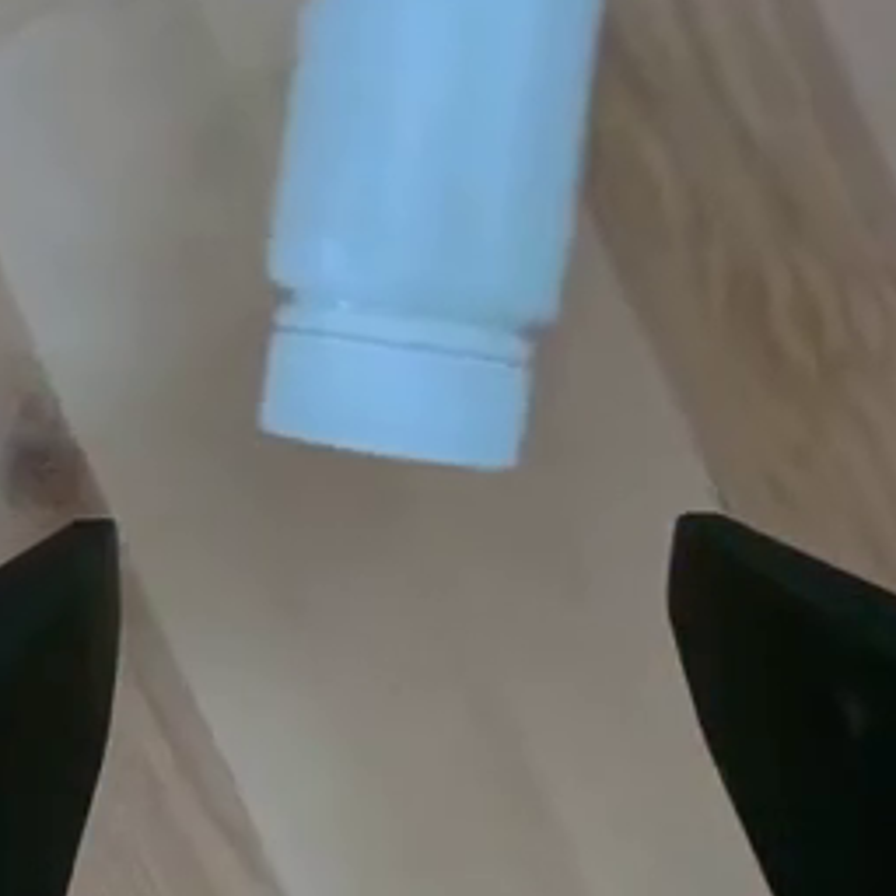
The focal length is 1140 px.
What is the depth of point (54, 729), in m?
0.085
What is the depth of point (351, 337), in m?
0.141
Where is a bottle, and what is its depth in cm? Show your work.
Pixel: (432, 134)
Endpoints: (285, 154), (576, 194)
Apparent size = √((576 - 285)² + (194 - 154)²) = 294 px
Actual size ≈ 3.8 cm
Depth = focal length · actual size / apparent size = 1140 · 3.8 / 294 = 14.7 cm
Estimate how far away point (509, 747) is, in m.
0.177
